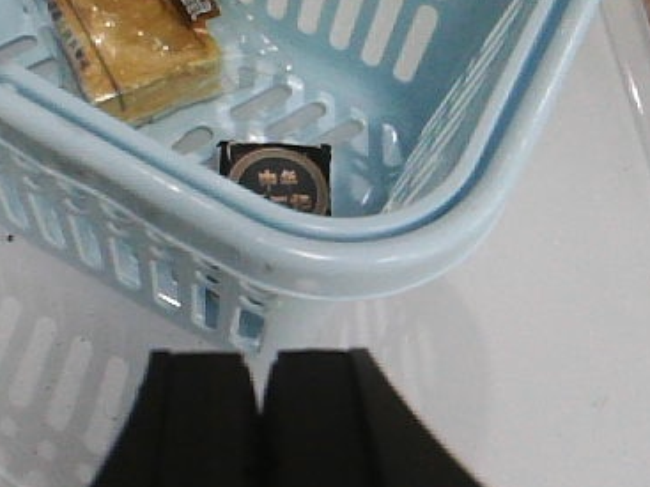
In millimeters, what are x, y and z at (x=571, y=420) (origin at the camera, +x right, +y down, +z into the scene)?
(111, 80, 421)

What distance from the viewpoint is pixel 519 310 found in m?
0.441

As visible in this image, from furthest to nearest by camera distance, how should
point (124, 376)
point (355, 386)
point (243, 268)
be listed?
1. point (124, 376)
2. point (243, 268)
3. point (355, 386)

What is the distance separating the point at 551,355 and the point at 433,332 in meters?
0.057

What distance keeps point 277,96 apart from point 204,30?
62 mm

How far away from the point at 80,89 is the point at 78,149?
18.6 centimetres

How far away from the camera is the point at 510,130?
0.835ft

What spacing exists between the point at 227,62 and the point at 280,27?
3.5 cm

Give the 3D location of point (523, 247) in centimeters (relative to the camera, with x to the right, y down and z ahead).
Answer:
(10.0, 0.1, 45.8)

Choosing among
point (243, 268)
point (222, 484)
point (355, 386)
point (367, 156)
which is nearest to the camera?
point (222, 484)

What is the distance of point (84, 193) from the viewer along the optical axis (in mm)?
302

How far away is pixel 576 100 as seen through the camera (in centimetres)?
50.7

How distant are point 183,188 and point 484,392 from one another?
0.235 metres

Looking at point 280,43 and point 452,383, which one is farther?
point 280,43

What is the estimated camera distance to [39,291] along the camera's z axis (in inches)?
15.74

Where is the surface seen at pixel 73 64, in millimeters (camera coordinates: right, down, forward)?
(-119, -85, 402)

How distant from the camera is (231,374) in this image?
10.8 cm

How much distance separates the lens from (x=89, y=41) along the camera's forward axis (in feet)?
1.327

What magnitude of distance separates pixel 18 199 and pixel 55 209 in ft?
0.132

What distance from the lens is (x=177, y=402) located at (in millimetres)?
102

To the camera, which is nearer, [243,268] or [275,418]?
[275,418]

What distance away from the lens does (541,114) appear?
0.850ft
